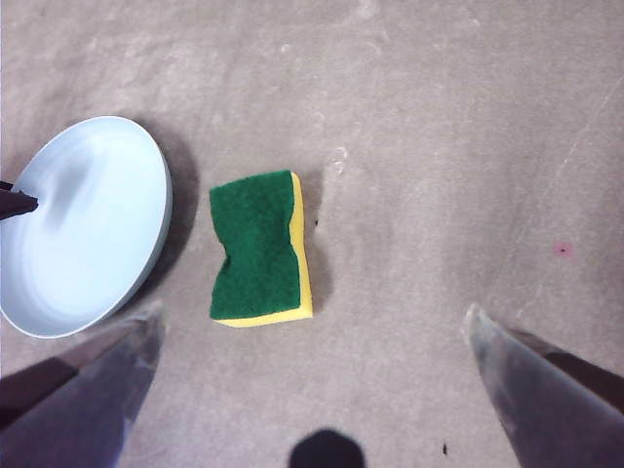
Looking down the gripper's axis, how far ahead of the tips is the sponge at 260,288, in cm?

13.5 centimetres

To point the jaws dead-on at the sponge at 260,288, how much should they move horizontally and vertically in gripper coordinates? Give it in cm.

left by 3.7 centimetres, down by 6.3 centimetres

